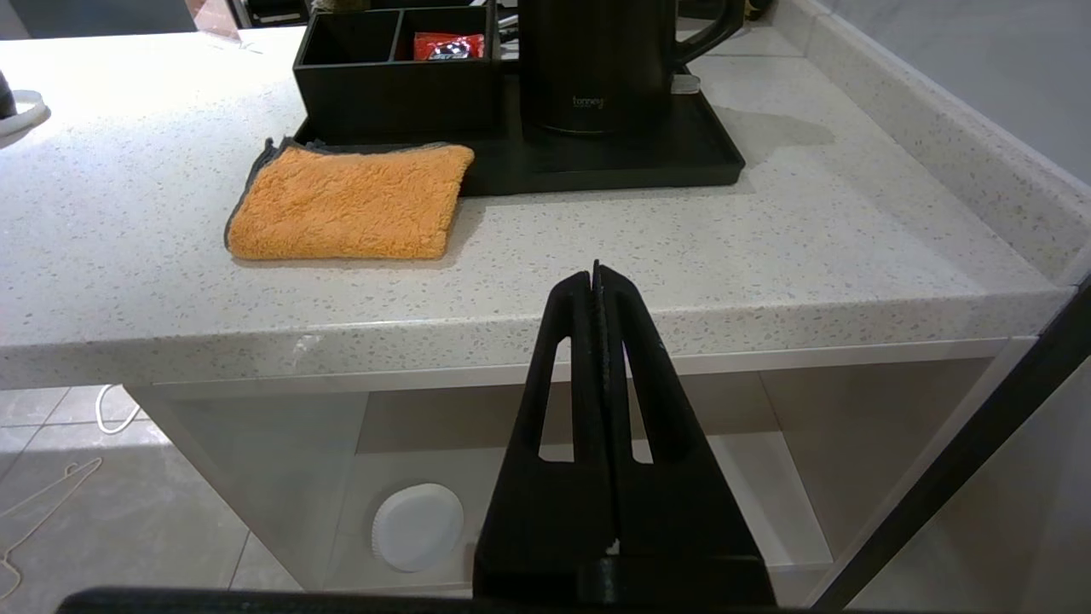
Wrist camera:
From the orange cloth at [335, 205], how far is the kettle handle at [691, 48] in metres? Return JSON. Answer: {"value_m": 0.32}
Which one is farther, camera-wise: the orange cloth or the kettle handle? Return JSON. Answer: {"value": "kettle handle"}
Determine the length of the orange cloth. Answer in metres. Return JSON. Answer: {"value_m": 0.15}
